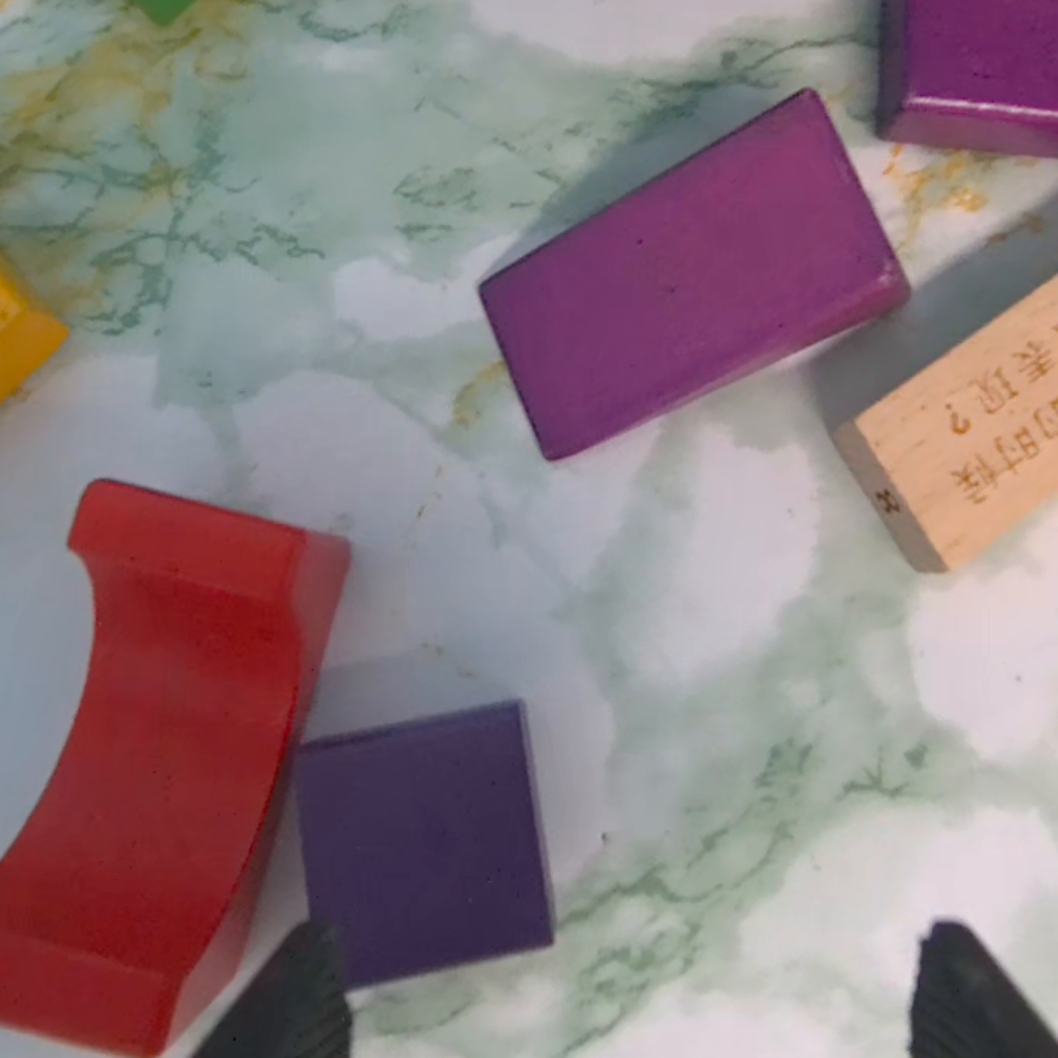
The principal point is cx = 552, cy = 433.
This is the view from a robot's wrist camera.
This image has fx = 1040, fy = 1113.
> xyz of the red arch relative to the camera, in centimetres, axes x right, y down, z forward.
[-6.0, 4.7, 13.3]
